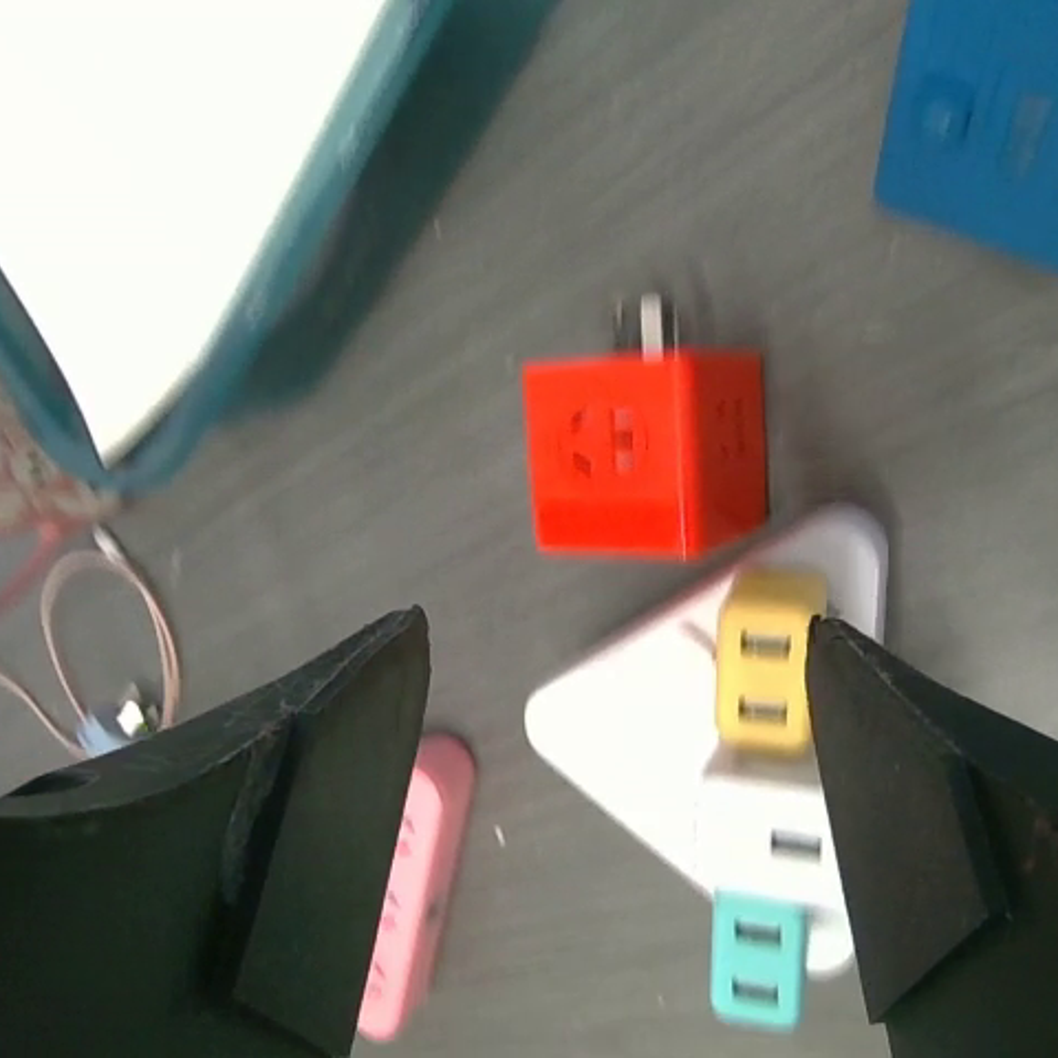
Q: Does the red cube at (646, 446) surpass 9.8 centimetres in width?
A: No.
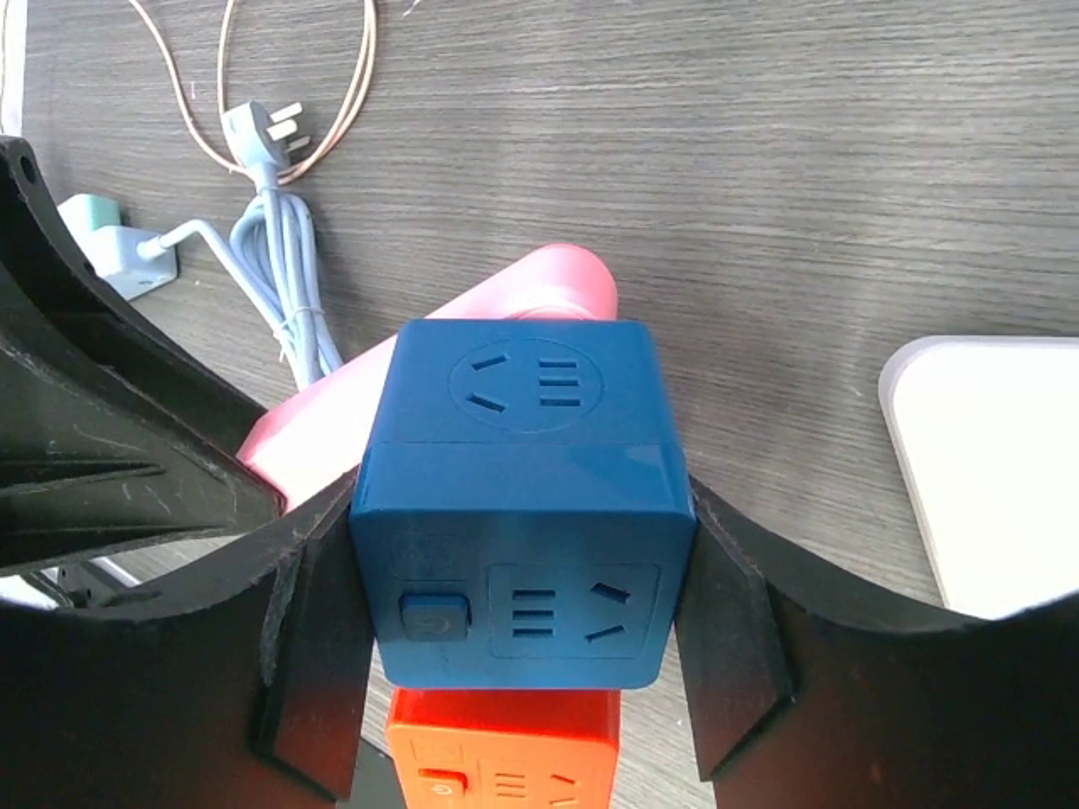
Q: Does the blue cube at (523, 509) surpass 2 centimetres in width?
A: Yes.
